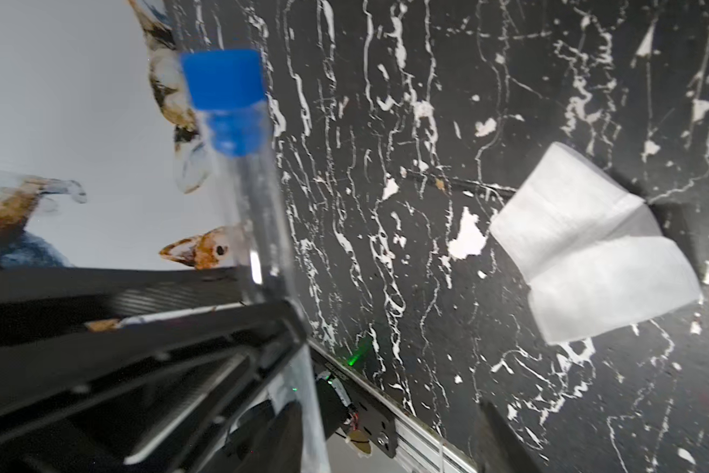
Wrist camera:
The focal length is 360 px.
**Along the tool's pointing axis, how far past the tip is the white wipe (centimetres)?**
about 9.9 centimeters

